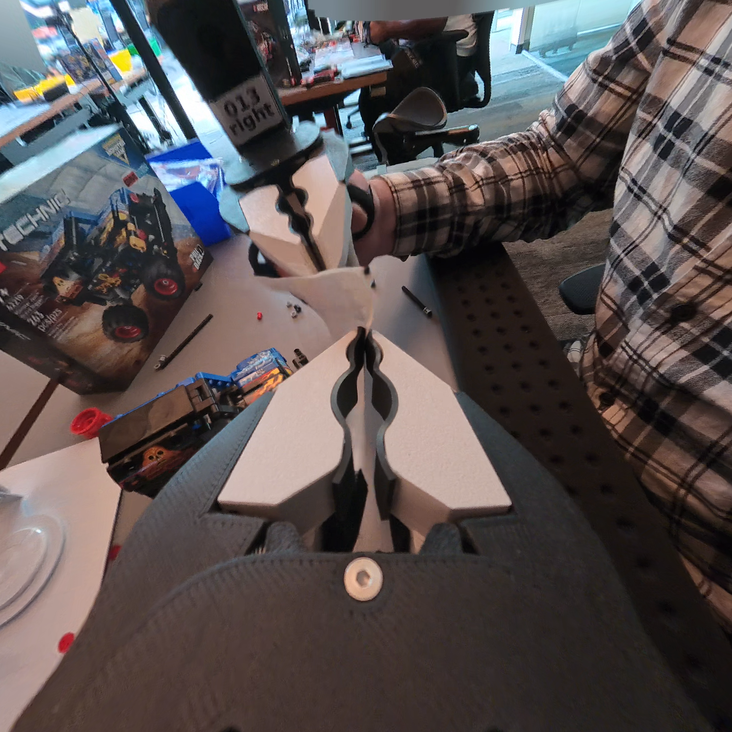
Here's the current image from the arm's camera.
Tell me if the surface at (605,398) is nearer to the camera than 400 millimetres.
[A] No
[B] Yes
[B] Yes
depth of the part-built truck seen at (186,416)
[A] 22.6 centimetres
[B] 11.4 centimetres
[A] 22.6 centimetres
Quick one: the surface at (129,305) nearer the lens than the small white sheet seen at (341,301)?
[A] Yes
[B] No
[B] No
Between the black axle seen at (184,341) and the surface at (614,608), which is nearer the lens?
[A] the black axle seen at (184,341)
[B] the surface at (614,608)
[B] the surface at (614,608)
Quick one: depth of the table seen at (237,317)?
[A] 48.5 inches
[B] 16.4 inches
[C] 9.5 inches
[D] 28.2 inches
[B] 16.4 inches
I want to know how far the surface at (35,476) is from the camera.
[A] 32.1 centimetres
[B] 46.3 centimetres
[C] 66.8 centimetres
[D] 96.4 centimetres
[A] 32.1 centimetres
